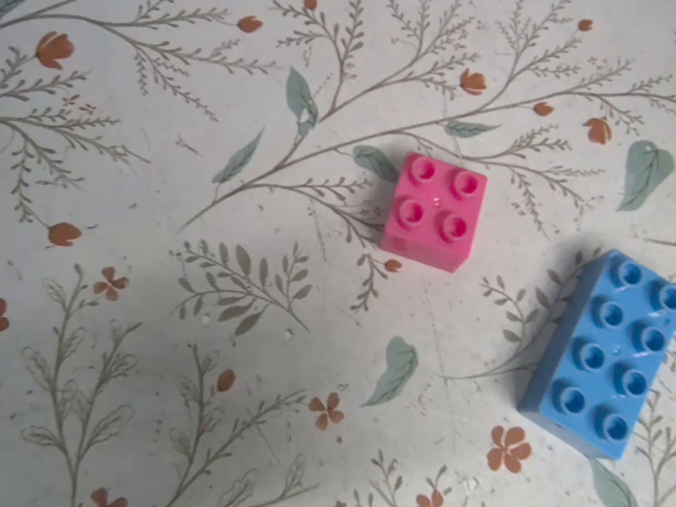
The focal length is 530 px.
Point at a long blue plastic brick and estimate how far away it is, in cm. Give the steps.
Location: (618, 324)
Opposite edges: (566, 440), (645, 268)
Apparent size = √((645 − 566)² + (440 − 268)²) = 189 px
True size ≈ 6.4 cm
Depth = focal length × true size / apparent size = 530 × 6.4 / 189 = 17.9 cm
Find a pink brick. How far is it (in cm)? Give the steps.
Location: (441, 193)
Opposite edges: (393, 200), (476, 225)
Apparent size = √((476 − 393)² + (225 − 200)²) = 87 px
True size ≈ 3.1 cm
Depth = focal length × true size / apparent size = 530 × 3.1 / 87 = 18.9 cm
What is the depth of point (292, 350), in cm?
19.8
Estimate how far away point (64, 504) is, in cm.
18.4
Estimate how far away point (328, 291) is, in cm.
20.3
